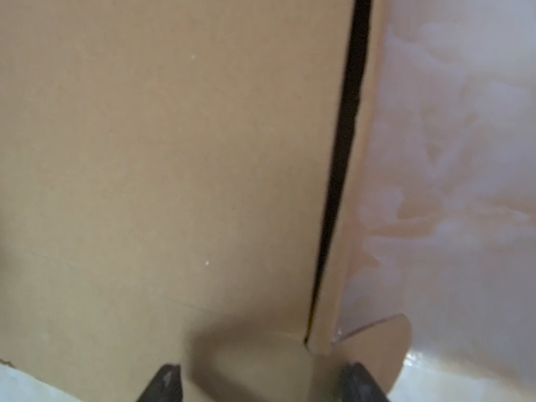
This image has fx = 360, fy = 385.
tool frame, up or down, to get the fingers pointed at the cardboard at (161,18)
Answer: up
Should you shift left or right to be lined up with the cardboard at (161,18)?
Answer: left
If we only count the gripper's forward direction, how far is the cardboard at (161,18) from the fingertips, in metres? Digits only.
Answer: 0.039
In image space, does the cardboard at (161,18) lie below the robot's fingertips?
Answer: no
